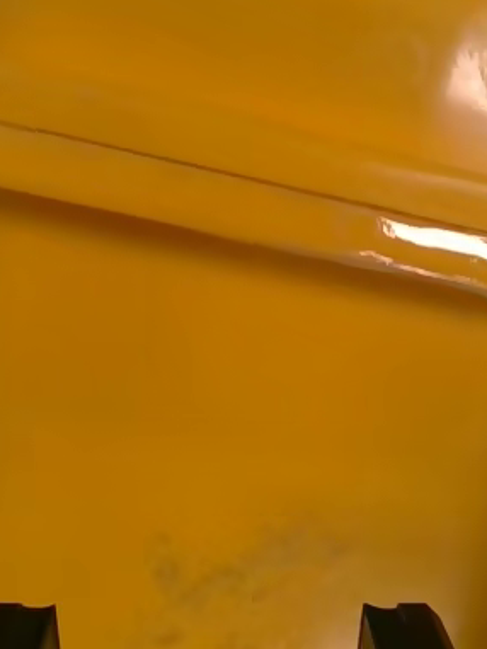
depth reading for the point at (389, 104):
23.6 centimetres.
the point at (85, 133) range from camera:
16.2 centimetres.
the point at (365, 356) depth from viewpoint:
25.4 centimetres.
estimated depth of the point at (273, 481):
25.9 centimetres.
